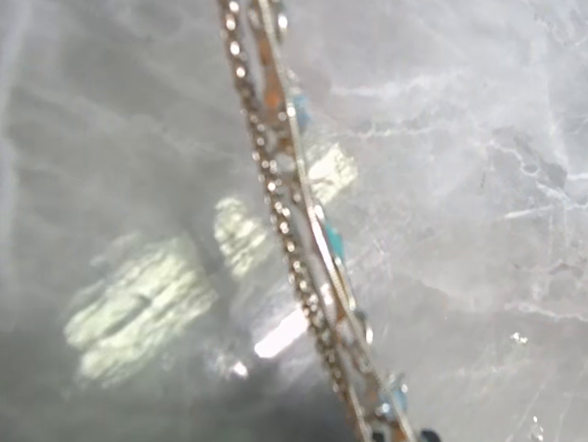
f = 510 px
- pixel (x=345, y=259) range from camera: 10 centimeters.
- pixel (x=241, y=389) camera distance: 9 centimeters.
- pixel (x=137, y=399) distance to camera: 9 centimeters.
- pixel (x=32, y=420) depth from viewpoint: 8 centimeters.
- measured depth of pixel (x=447, y=201): 11 centimeters.
